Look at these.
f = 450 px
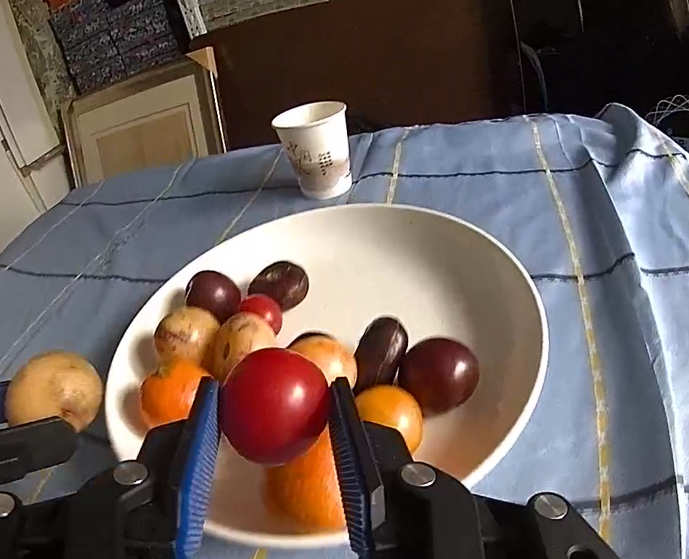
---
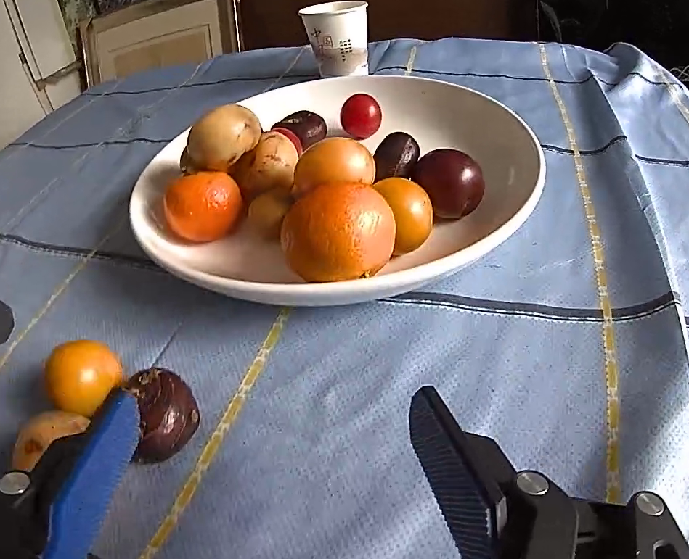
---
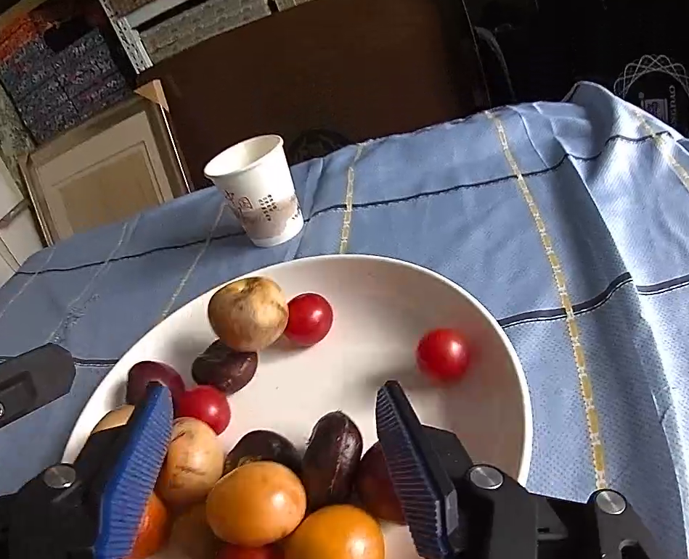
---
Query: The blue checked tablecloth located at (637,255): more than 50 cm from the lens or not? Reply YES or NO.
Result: NO
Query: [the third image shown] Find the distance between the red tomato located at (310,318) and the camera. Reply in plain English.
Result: Around 26.6 cm.
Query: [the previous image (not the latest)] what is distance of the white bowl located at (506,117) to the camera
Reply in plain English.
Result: 27.5 cm or so.
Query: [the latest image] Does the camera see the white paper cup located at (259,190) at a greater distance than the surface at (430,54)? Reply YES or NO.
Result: NO
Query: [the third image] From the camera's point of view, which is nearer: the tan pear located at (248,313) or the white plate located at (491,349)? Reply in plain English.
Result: The white plate, I think.
